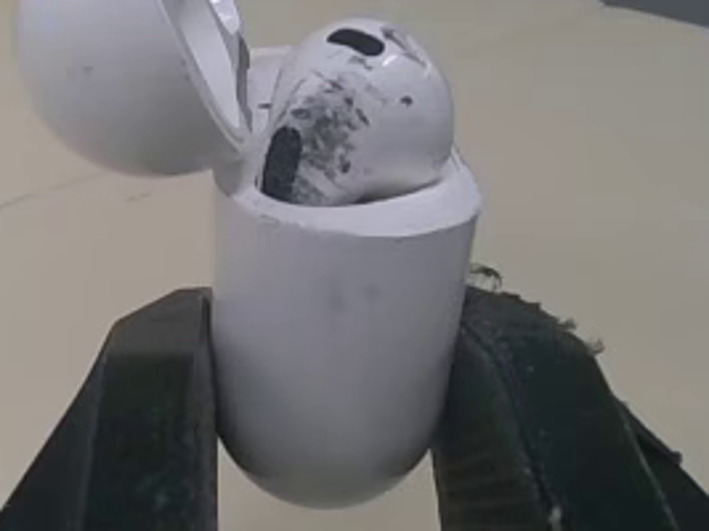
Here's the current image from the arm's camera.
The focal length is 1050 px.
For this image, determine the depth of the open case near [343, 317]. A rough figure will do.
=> I'd estimate 8 centimetres.
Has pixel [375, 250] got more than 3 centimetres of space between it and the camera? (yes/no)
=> Yes
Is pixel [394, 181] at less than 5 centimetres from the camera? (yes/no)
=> No
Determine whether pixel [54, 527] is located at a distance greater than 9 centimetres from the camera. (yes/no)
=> No
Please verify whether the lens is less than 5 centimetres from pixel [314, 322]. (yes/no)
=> No
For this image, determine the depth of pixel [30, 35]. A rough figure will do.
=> Estimated at 7 centimetres.
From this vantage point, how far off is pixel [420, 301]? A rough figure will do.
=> Looks like 8 centimetres.
